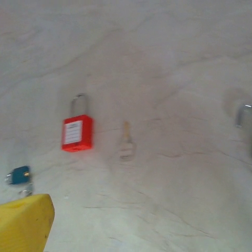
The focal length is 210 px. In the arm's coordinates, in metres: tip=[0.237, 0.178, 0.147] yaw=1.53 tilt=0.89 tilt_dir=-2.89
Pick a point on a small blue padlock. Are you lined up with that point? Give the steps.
Small blue padlock: pixel (19, 175)
Going straight down, the gripper lands at: (200, 206)
Offset right in the picture ~ -0.259 m
Offset up in the picture ~ 0.047 m
Picture right, in the arm's axes = (cos(yaw), sin(yaw)) = (cos(1.53), sin(1.53)) = (0.041, 0.999)
Picture up, in the arm's axes = (-sin(yaw), cos(yaw)) = (-0.999, 0.041)
Move = offset right * picture right + offset up * picture up = -0.259 * (0.041, 0.999) + 0.047 * (-0.999, 0.041) = (-0.058, -0.257) m
Goal = tip + move = (0.237, 0.178) + (-0.058, -0.257) = (0.179, -0.079) m
Distance to move = sqrt((-0.058)**2 + (-0.257)**2) = 0.263 m
Lined up (within 0.02 m)? 0.263 >= 0.02, so no
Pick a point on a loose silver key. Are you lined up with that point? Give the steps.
Loose silver key: pixel (126, 144)
Going straight down, the gripper lands at: (200, 206)
Offset right in the picture ~ -0.086 m
Offset up in the picture ~ 0.077 m
Picture right, in the arm's axes = (cos(yaw), sin(yaw)) = (cos(1.53), sin(1.53)) = (0.041, 0.999)
Picture up, in the arm's axes = (-sin(yaw), cos(yaw)) = (-0.999, 0.041)
Move = offset right * picture right + offset up * picture up = -0.086 * (0.041, 0.999) + 0.077 * (-0.999, 0.041) = (-0.080, -0.083) m
Goal = tip + move = (0.237, 0.178) + (-0.080, -0.083) = (0.157, 0.095) m
Distance to move = sqrt((-0.080)**2 + (-0.083)**2) = 0.115 m
Lined up (within 0.02 m)? 0.115 >= 0.02, so no
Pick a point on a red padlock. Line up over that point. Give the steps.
Red padlock: pixel (77, 132)
Going straight down, the gripper lands at: (200, 206)
Offset right in the picture ~ -0.150 m
Offset up in the picture ~ 0.096 m
Picture right, in the arm's axes = (cos(yaw), sin(yaw)) = (cos(1.53), sin(1.53)) = (0.041, 0.999)
Picture up, in the arm's axes = (-sin(yaw), cos(yaw)) = (-0.999, 0.041)
Move = offset right * picture right + offset up * picture up = -0.150 * (0.041, 0.999) + 0.096 * (-0.999, 0.041) = (-0.102, -0.146) m
Goal = tip + move = (0.237, 0.178) + (-0.102, -0.146) = (0.135, 0.032) m
Distance to move = sqrt((-0.102)**2 + (-0.146)**2) = 0.178 m
Lined up to begin with (within 0.02 m)? 0.178 >= 0.02, so no
